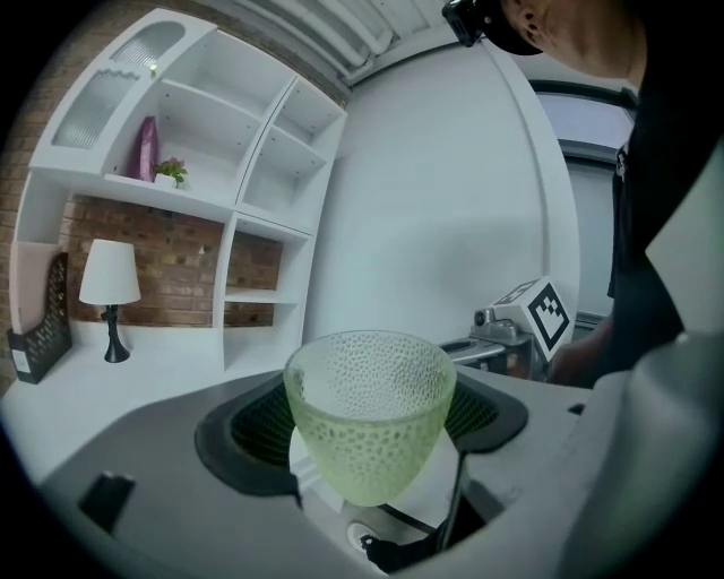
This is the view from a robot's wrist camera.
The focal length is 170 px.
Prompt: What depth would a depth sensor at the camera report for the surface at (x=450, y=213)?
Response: 19.2in

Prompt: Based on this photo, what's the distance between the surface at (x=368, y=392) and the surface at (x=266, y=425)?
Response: 2.7in

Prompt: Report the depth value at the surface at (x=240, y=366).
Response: 18.5in

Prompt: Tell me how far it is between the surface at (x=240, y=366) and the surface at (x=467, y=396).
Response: 25.6in

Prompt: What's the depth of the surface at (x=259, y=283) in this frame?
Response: 29.9in

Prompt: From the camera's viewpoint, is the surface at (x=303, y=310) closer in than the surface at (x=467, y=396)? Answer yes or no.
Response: No

